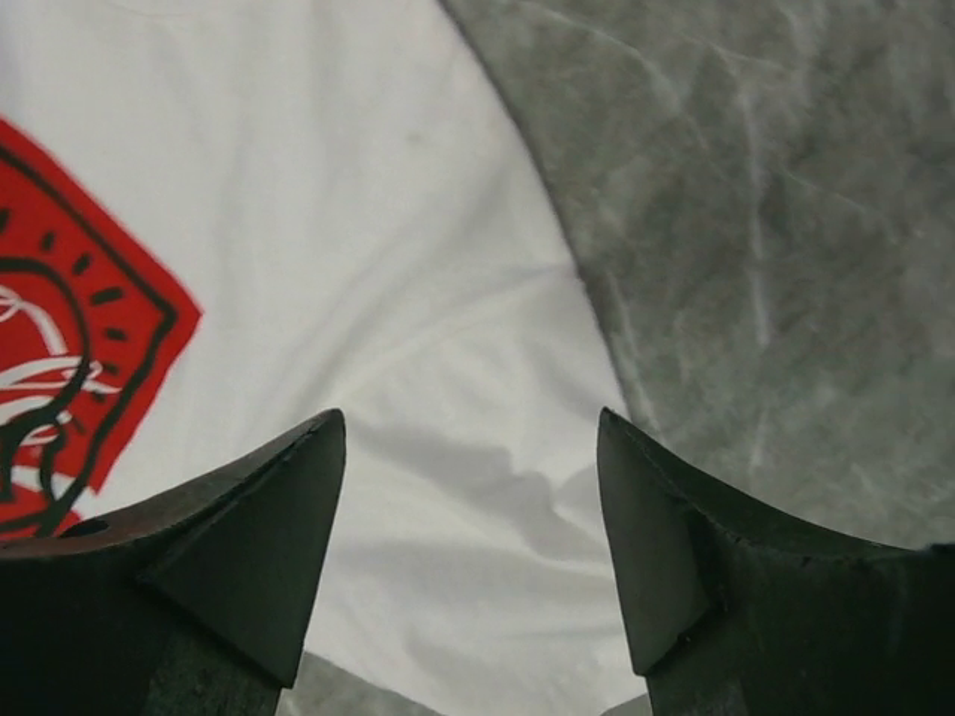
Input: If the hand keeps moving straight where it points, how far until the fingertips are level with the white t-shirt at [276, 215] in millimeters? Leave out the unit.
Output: 114
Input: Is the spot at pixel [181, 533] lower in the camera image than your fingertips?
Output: yes
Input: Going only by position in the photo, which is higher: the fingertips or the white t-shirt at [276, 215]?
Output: the white t-shirt at [276, 215]
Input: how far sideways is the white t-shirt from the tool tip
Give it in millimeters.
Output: left by 82
